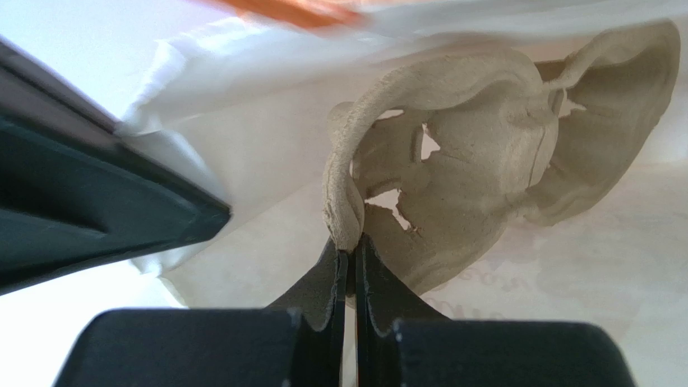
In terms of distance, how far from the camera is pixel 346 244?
12.2 cm

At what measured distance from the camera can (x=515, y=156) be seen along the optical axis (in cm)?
14.9

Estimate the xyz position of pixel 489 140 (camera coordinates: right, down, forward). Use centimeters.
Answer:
(6.1, -2.2, 14.9)

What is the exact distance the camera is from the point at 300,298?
0.265 feet

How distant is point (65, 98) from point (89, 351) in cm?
10.7

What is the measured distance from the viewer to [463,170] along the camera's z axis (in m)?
0.162

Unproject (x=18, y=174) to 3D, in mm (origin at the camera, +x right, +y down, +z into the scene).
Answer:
(-75, -4, 85)

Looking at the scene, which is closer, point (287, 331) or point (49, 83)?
point (287, 331)

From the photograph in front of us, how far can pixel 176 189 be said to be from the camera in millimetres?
112

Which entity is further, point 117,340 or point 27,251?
point 27,251

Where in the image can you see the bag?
(268, 149)

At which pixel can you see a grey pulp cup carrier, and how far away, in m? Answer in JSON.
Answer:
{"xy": [462, 158], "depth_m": 0.160}

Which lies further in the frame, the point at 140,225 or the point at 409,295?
the point at 140,225

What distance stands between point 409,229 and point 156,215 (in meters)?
0.101

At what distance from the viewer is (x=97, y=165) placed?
92 mm

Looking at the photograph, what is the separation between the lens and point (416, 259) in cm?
15.7

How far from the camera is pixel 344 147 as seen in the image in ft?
0.353

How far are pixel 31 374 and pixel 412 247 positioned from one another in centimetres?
61.2
